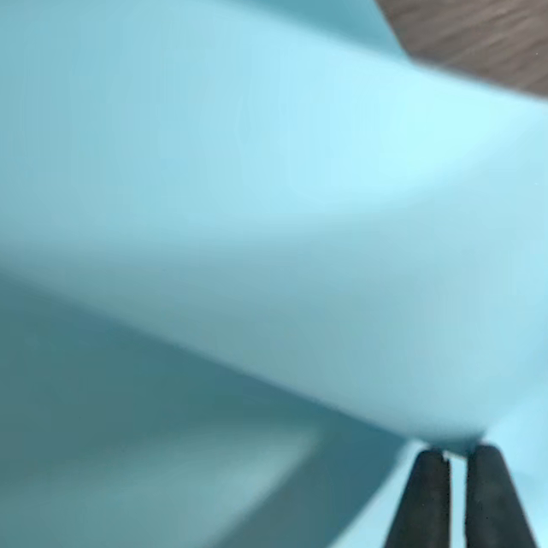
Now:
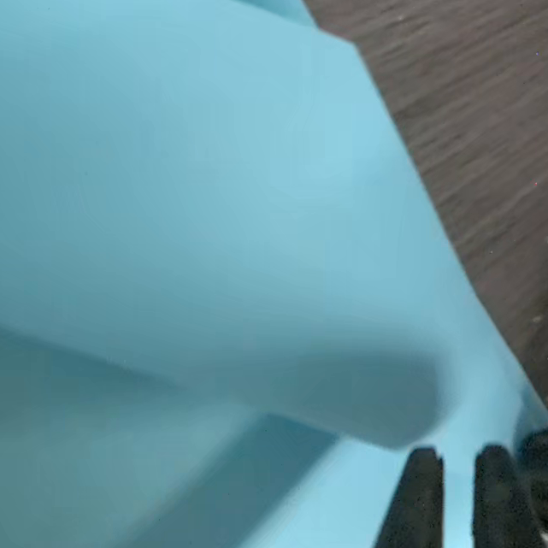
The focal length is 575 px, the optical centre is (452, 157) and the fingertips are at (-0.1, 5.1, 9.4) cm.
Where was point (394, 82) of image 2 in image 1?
[494, 76]
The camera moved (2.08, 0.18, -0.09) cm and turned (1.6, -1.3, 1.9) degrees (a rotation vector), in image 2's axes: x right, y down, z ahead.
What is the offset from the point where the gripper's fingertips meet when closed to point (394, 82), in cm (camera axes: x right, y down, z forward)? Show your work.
Same point in image 1: (494, 76)
Lens distortion: small
Without the rotation = (494, 76) rotated by (-1.6, 1.3, -1.9) degrees = (505, 91)
Shift in x = 505 - 394 = 111 px
Pixels from centre = 505 - 452 = 53 px
Depth = (focal length × move right - pixels from centre × move ahead) / shift = (575 × 2.08 - 53 × (-0.09)) / 111 = (1196 - (-4.77)) / 111 = 1200.77 / 111 = 10.8 cm
Right of the camera = (x - centre x) × depth / focal length = (394 - 452) × 10.8 / 575 = -1.1 cm
Down from the camera = (y - centre y) × depth / focal length = (82 - 157) × 10.8 / 575 = -1.4 cm
Offset = (right, down, depth) - fingertips = (-1.1, -1.4, 10.8) - (-0.1, 5.1, 9.4) = (-1.0, -6.5, 1.4) cm
Between the fingers? no
